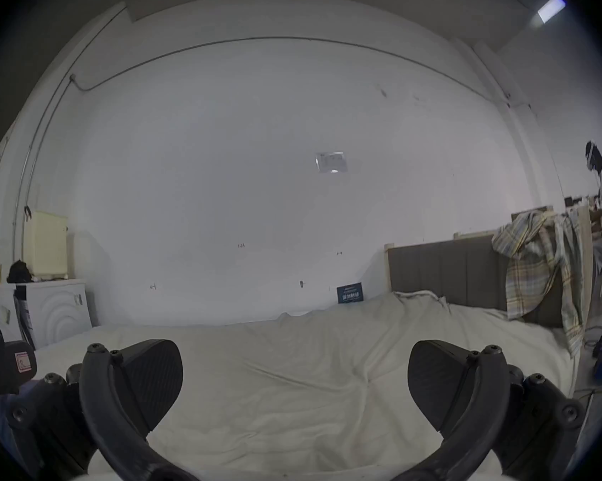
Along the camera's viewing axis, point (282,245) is 123.8 cm out.
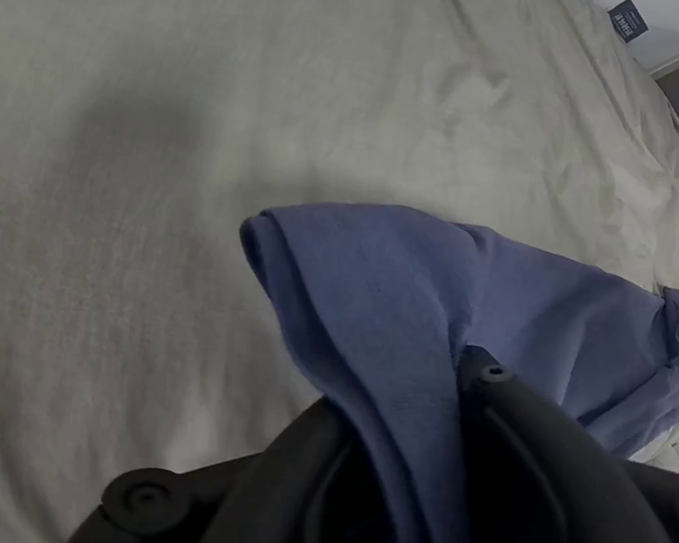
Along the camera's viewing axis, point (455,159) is 19.6 cm out.
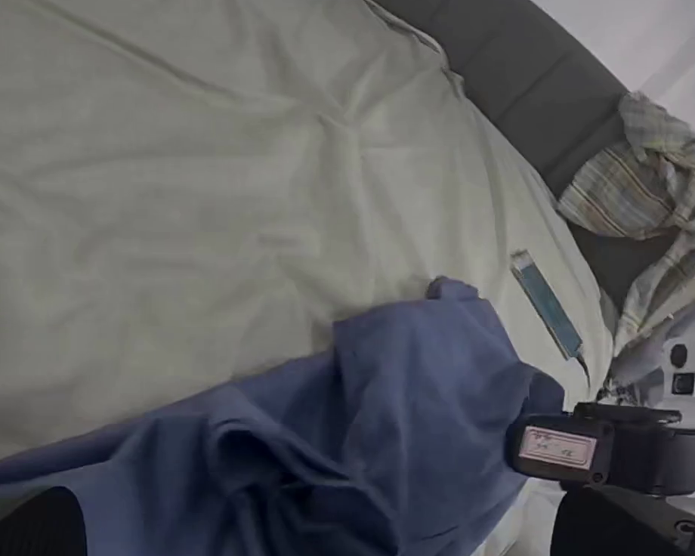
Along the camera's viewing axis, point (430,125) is 65.2 cm out.
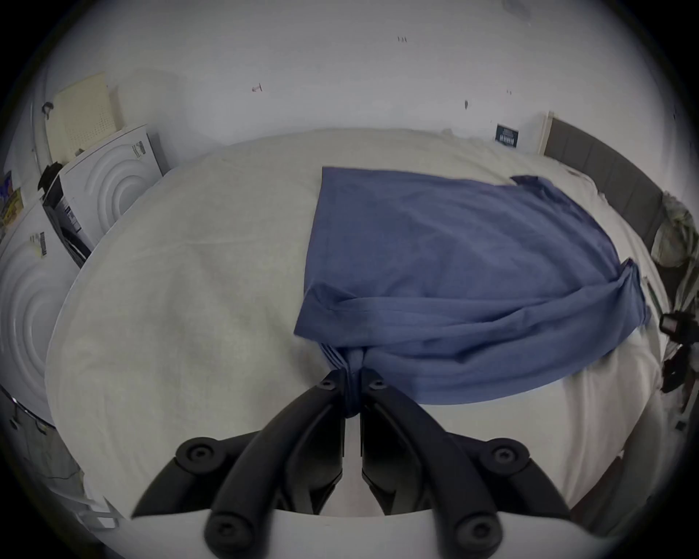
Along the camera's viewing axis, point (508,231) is 22.3 cm out.
